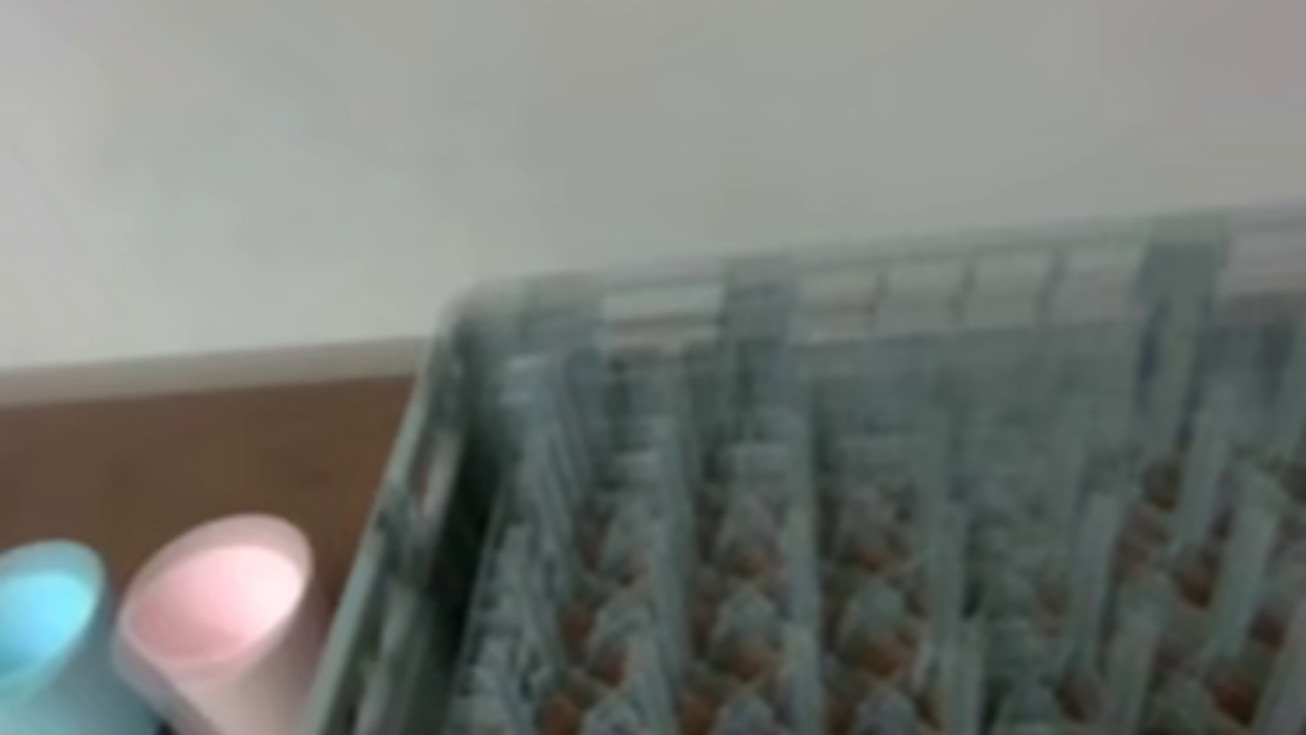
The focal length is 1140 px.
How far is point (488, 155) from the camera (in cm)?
59.9
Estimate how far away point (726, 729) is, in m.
0.443
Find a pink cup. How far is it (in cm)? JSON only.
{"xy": [197, 631], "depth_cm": 46.3}
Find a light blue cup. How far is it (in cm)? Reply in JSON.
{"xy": [15, 631], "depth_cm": 47.6}
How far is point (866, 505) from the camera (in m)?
0.512
